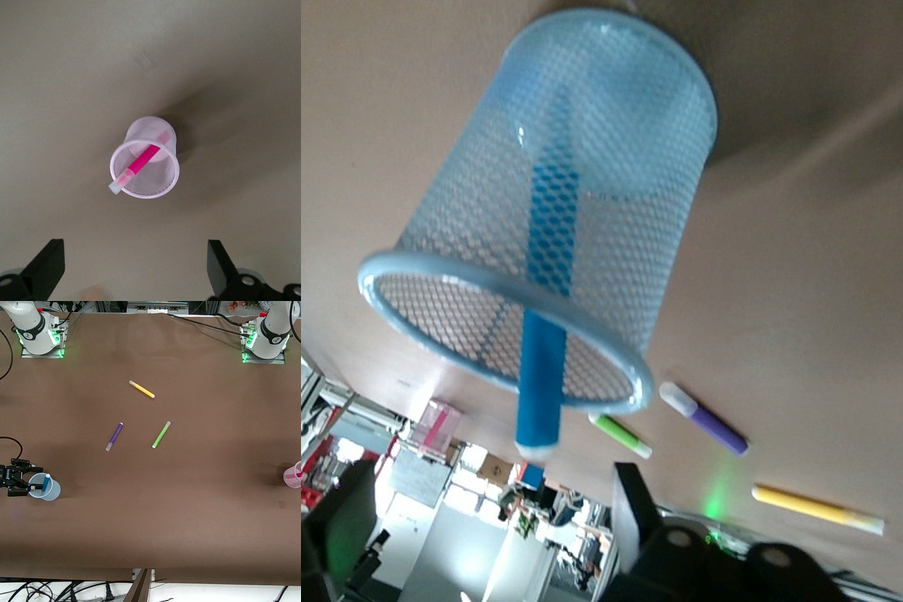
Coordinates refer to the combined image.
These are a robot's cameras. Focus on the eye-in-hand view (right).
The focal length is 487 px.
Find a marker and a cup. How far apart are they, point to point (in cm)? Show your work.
Marker: at (542, 373), depth ≈ 13.8 cm
Cup: at (604, 164), depth ≈ 11.9 cm
Offset in the image plane ≈ 5.6 cm
Depth offset = 13.8 - 11.9 = 1.9 cm
Straight-line distance = √(offset in the image plane² + depth offset²) = √(5.6² + 1.9²) = 5.9 cm
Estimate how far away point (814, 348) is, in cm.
26.4
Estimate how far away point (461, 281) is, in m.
0.10
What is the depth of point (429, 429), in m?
1.05
